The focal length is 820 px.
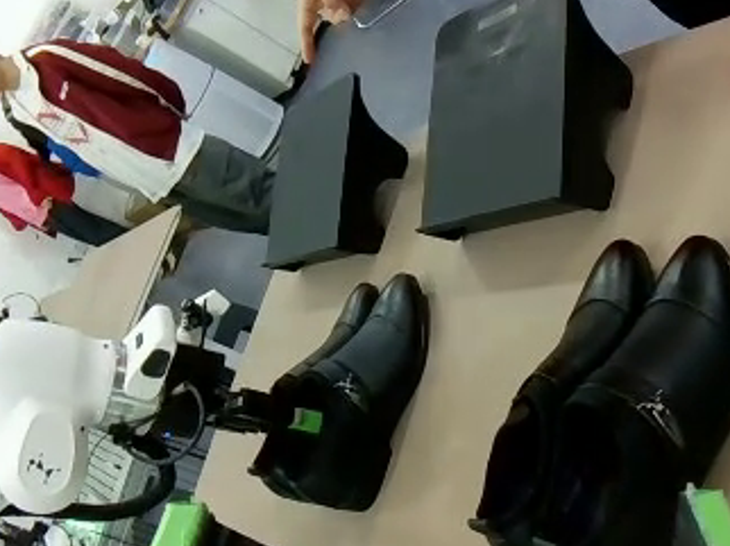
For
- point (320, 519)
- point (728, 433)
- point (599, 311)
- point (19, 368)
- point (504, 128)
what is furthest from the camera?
point (320, 519)

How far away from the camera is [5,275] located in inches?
191.81

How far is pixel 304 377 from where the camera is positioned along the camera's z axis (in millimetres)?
852

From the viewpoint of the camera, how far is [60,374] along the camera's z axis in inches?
28.23

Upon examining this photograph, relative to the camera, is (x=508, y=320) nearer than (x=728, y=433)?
No

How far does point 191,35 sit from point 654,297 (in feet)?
14.789

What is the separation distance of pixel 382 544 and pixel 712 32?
23.42 inches

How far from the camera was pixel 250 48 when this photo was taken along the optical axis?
4.953 meters

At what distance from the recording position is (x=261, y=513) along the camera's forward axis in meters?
1.015

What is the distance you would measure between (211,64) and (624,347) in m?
4.655

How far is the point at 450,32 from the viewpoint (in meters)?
0.906

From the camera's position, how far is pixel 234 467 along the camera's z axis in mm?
1138

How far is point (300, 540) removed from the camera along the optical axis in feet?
3.000

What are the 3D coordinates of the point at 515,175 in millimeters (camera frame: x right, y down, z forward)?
(140, -91, 754)

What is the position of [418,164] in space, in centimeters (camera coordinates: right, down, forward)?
(7.0, -14.4, 107.9)

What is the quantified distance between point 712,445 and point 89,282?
2.458 m

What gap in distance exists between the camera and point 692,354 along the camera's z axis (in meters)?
0.520

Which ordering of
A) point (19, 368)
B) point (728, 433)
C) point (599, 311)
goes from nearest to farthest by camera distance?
point (728, 433) < point (599, 311) < point (19, 368)

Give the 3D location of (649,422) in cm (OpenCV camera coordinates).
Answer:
(17.9, 9.4, 49.1)

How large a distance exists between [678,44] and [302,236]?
1.840 ft

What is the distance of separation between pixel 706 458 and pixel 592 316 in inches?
5.89

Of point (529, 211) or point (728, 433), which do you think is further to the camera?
point (529, 211)
